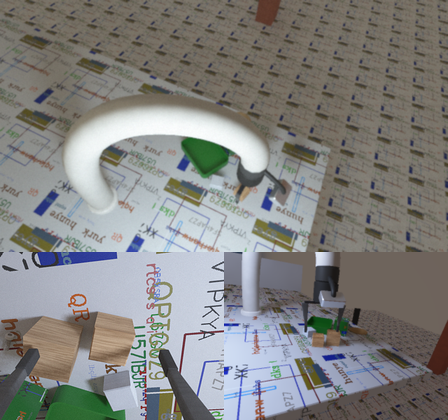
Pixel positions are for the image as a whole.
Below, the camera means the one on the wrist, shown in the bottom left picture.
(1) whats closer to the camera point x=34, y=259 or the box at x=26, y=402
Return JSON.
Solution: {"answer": "point x=34, y=259"}
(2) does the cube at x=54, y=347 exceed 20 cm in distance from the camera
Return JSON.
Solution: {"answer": false}
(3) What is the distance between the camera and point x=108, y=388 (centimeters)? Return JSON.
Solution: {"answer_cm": 20.4}
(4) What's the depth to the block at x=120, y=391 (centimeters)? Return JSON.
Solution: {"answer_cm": 20.0}
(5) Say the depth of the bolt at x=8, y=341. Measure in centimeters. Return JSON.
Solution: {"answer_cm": 19.2}
